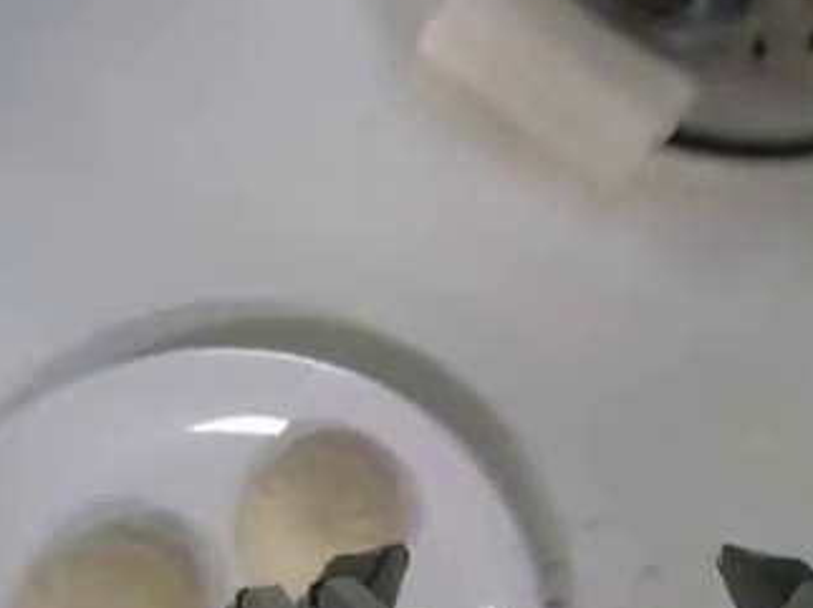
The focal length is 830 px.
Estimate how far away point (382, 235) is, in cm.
40.9
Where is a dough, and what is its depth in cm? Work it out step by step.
Location: (324, 500)
Endpoints: (237, 550), (393, 466)
Apparent span = sqrt((393 - 237)^2 + (550 - 466)^2) = 177 px
Physical span ≈ 8.3 cm
Depth = focal length * physical span / apparent span = 830 * 8.3 / 177 = 38.9 cm
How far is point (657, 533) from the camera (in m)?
0.43
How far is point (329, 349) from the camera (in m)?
0.40
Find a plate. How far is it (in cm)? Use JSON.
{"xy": [145, 442], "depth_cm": 38.0}
